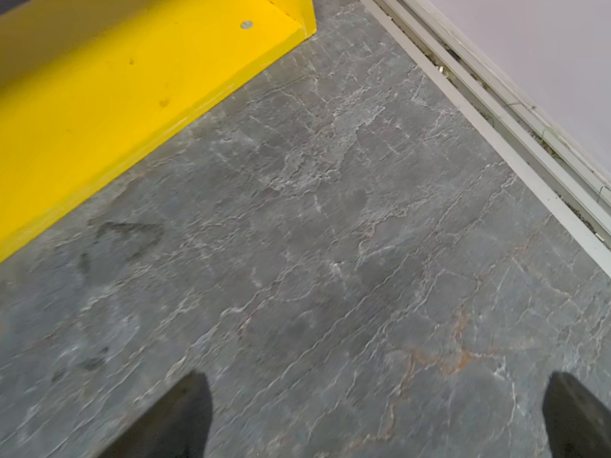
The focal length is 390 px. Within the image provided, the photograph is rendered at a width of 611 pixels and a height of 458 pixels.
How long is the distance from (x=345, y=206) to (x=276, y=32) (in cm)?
15.1

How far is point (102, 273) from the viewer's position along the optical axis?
26.0cm

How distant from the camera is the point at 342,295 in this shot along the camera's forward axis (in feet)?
0.746

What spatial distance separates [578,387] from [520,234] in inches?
6.34

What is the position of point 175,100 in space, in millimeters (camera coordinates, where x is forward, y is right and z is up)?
(291, -89, 87)

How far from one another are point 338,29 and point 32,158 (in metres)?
0.231

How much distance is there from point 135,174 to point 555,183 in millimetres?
278

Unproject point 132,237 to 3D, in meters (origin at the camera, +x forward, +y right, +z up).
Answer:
(0.266, -0.102, -0.002)

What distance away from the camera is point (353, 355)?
0.703 feet

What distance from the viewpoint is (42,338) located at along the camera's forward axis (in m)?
0.252

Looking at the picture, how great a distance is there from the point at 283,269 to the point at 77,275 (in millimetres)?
121

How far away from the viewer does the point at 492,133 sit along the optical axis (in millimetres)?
249

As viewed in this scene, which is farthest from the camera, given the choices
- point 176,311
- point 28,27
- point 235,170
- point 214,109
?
point 28,27

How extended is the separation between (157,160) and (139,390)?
0.134m

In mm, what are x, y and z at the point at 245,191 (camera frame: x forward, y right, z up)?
(265, -36, 24)

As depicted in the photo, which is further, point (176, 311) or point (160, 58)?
point (160, 58)

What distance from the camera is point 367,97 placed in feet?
0.913

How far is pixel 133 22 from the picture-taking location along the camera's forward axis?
0.331m

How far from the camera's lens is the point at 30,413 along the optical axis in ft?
0.777

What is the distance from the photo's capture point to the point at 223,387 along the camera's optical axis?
0.221 meters

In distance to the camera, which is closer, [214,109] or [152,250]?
[152,250]

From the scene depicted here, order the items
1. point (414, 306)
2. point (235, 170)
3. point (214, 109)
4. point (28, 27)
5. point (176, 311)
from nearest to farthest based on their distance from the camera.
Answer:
point (414, 306) → point (176, 311) → point (235, 170) → point (214, 109) → point (28, 27)

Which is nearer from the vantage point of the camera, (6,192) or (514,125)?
(514,125)
